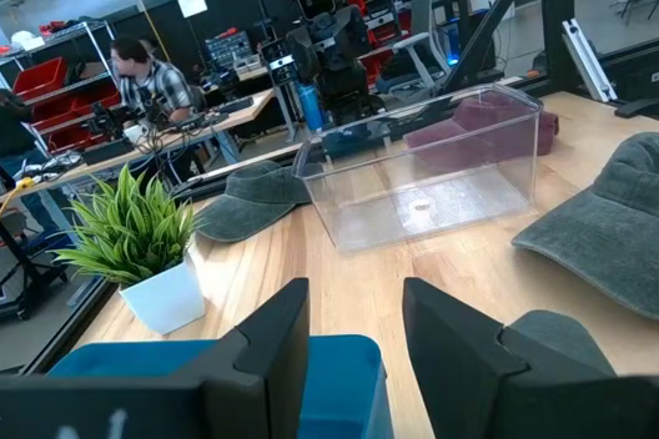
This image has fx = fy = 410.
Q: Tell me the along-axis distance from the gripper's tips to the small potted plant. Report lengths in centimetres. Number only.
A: 25.2
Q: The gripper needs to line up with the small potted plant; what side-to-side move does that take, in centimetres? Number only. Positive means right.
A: -18.4
